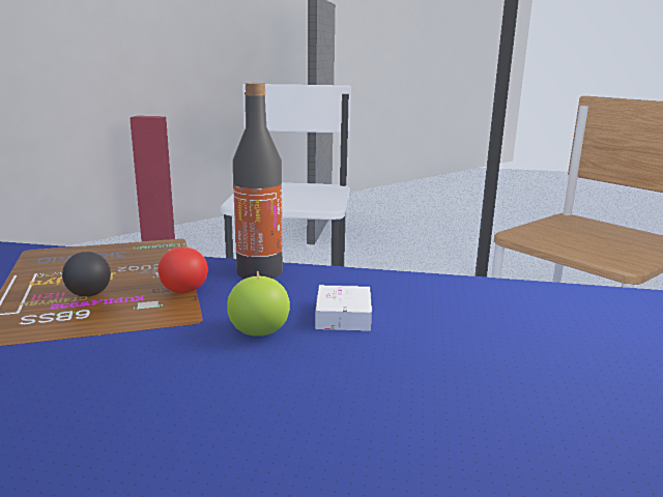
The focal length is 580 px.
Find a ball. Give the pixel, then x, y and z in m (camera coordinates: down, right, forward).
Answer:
(86, 273), at (0.036, -0.347, 0.813)

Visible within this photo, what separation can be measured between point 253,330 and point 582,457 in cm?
38.4

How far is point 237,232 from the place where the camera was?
91.2cm

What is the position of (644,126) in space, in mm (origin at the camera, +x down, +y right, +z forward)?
(-362, 930, 1751)

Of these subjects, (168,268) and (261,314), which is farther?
(168,268)

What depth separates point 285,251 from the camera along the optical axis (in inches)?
116.74

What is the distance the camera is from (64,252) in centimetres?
102.8

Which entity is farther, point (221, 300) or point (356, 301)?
point (221, 300)

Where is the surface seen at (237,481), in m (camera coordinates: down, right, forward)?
(0.200, -0.081, 0.496)

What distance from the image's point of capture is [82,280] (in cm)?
81.2

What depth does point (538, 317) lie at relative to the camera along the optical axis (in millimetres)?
817

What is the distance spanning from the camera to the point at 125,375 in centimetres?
65.1

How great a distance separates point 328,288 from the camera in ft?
2.714

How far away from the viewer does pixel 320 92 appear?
223.9 cm

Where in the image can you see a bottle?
[257,194]

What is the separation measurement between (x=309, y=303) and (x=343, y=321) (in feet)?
0.313

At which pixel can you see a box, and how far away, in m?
(343, 308), 0.766 m

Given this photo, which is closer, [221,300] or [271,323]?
[271,323]

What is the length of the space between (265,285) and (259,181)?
0.690ft

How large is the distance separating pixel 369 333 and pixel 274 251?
23.8cm
